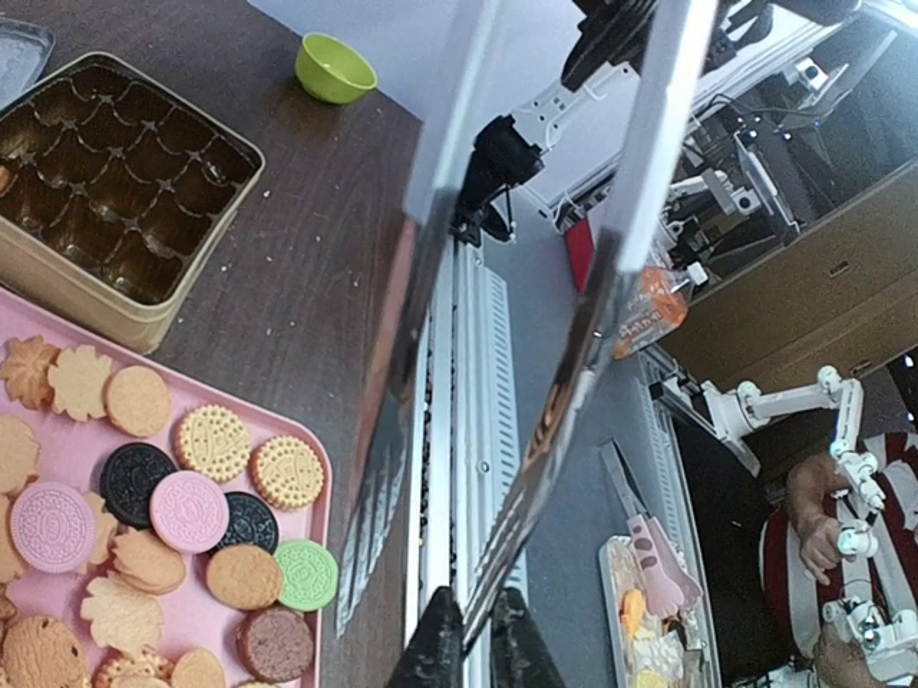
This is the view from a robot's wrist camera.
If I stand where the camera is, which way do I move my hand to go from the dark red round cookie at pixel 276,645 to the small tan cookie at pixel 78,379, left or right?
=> left
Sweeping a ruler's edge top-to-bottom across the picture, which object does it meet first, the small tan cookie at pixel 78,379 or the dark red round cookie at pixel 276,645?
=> the small tan cookie
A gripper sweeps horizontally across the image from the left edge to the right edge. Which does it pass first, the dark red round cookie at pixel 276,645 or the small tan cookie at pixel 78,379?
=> the small tan cookie
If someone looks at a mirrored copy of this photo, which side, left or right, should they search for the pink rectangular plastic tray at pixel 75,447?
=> right
